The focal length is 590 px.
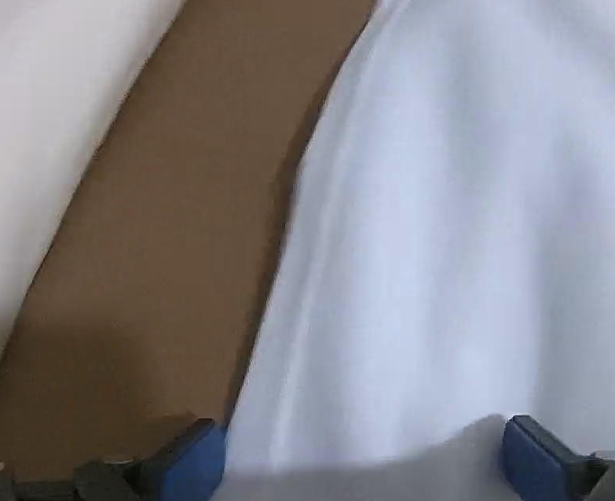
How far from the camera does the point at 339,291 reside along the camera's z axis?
6.94 inches

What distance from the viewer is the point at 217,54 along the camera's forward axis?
0.279 metres

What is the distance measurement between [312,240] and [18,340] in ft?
0.379

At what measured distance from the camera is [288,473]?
0.152 meters

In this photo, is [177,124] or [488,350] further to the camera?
[177,124]

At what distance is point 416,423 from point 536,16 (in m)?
0.191

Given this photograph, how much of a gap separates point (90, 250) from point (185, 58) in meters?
0.119

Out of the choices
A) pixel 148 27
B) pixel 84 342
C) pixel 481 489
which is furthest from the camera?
pixel 148 27

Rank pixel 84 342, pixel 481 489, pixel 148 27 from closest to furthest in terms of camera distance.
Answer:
pixel 481 489
pixel 84 342
pixel 148 27

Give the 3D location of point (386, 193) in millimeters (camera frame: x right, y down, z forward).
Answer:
(26, -19, 191)

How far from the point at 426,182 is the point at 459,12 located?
0.100 meters

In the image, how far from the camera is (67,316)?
0.200 metres

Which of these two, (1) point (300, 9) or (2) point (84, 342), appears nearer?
(2) point (84, 342)

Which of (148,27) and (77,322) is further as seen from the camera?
(148,27)

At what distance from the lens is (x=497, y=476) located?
0.142 m

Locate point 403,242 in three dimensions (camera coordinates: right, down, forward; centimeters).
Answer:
(3.0, -0.3, 18.3)

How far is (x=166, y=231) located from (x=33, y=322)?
62mm

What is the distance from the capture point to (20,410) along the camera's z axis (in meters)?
0.180

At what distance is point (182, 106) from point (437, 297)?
0.152 meters

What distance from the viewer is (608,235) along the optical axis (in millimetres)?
170

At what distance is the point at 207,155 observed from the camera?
9.31 inches

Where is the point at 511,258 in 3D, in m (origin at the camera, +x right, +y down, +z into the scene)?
(0.064, 0.002, 0.177)

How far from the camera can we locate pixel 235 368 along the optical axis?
0.588ft
